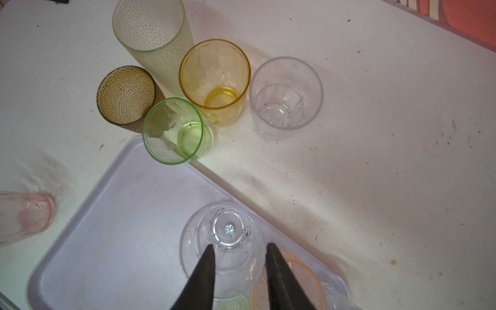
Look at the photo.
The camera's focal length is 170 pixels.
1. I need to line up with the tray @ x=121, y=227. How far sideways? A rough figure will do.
Left: 7 in.
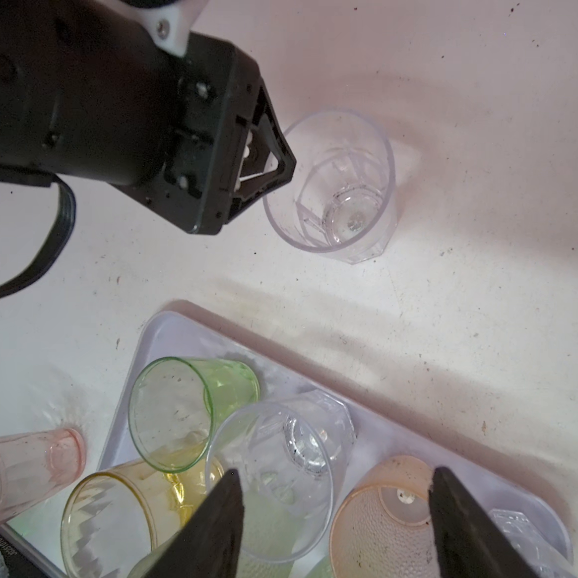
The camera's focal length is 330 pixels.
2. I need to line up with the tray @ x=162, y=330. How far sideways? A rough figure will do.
Left: 7 in.
